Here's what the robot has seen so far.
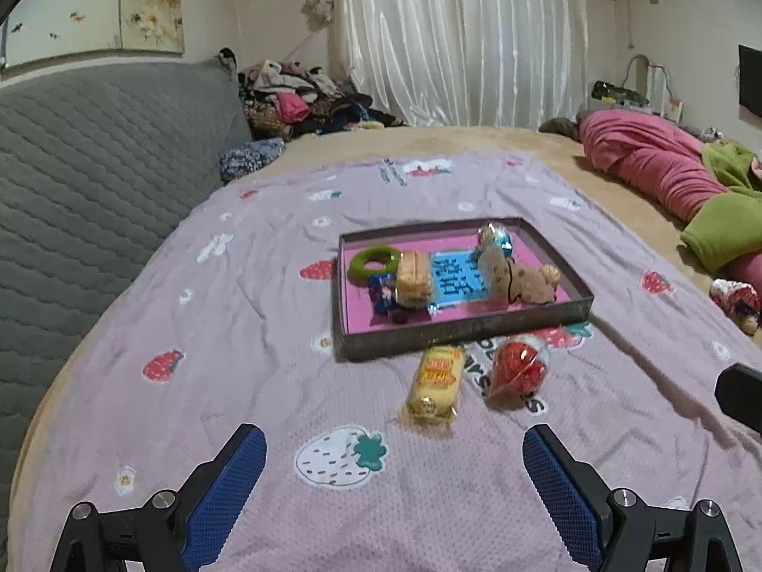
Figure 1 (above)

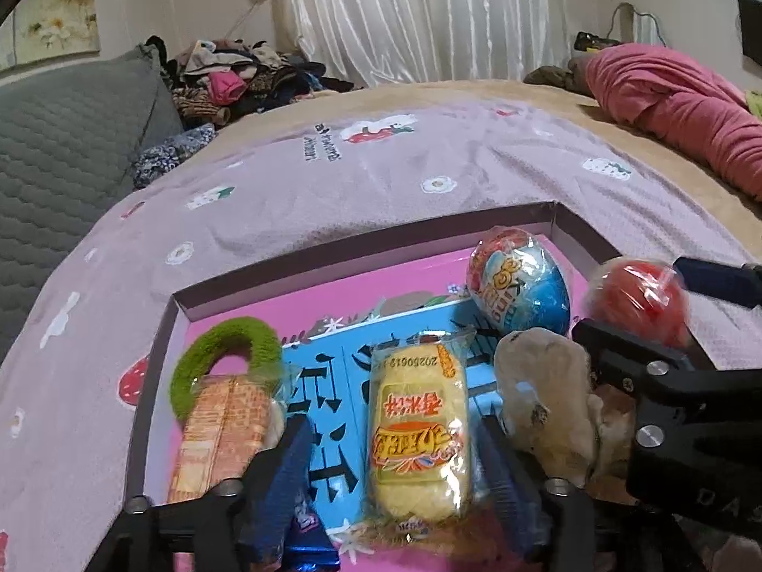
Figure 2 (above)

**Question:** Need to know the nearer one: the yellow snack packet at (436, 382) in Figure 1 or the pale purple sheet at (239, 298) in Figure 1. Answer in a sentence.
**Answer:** Of the yellow snack packet at (436, 382) in Figure 1 and the pale purple sheet at (239, 298) in Figure 1, the camera is closer to the yellow snack packet.

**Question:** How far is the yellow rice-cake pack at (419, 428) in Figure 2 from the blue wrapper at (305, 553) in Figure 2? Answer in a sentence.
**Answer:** The direct distance between the yellow rice-cake pack at (419, 428) in Figure 2 and the blue wrapper at (305, 553) in Figure 2 works out to 67 mm.

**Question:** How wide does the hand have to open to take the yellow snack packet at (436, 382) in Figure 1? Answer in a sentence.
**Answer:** The breadth of the yellow snack packet at (436, 382) in Figure 1 is about 42 mm.

